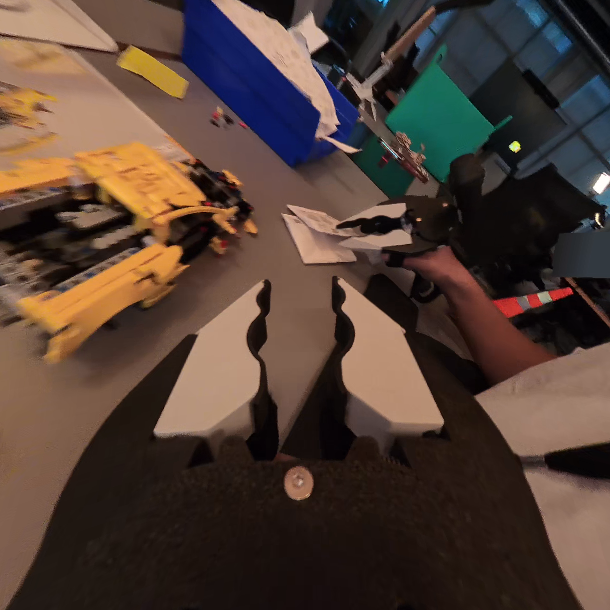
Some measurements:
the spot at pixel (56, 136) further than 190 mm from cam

Yes

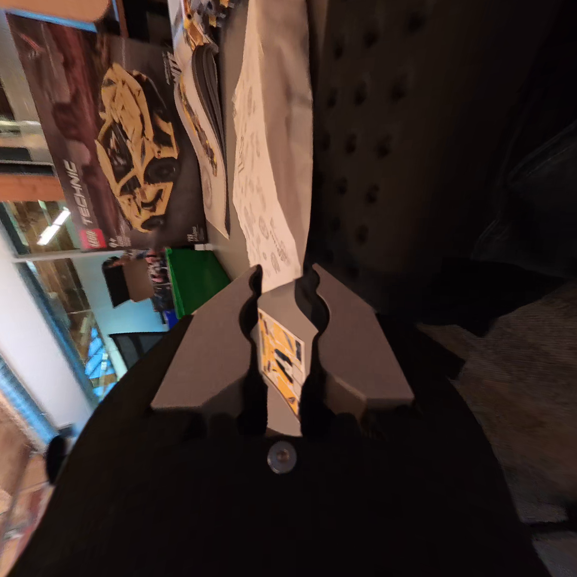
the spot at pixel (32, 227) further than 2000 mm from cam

Yes

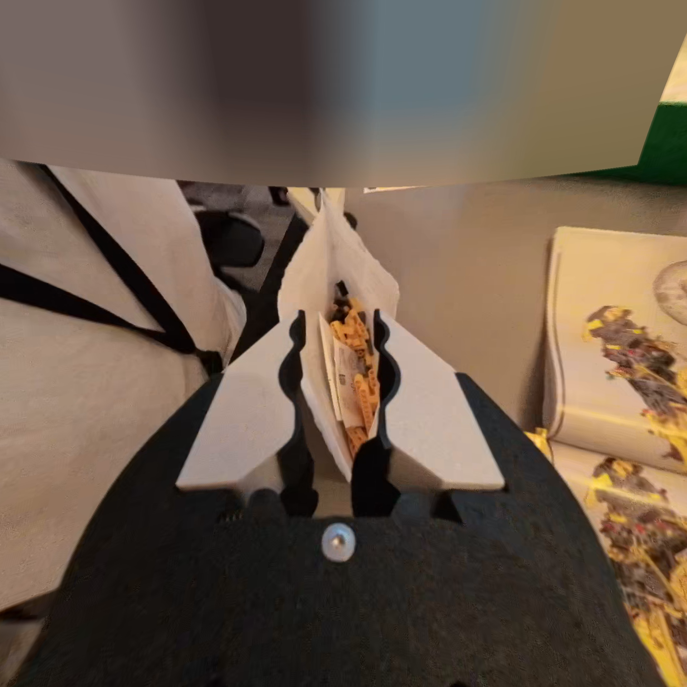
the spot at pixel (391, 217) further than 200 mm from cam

Yes

